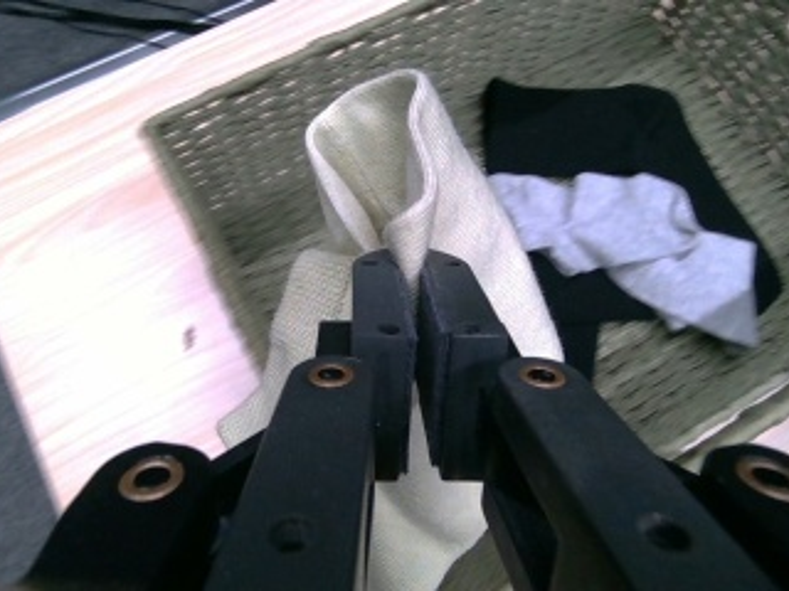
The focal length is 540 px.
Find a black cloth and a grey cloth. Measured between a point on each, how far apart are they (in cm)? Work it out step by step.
Black cloth: at (563, 134), depth: about 37.7 cm
Grey cloth: at (607, 222), depth: about 34.3 cm
Gap in the image plane: about 6.9 cm
Depth gap = 37.7 - 34.3 = 3.4 cm
Straight-line distance = sqrt(gap in the image plane^2 + depth gap^2) = sqrt(6.9^2 + 3.4^2) = 7.7 cm
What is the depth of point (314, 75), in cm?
28.9
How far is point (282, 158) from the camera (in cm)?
33.8
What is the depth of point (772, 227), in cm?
36.5
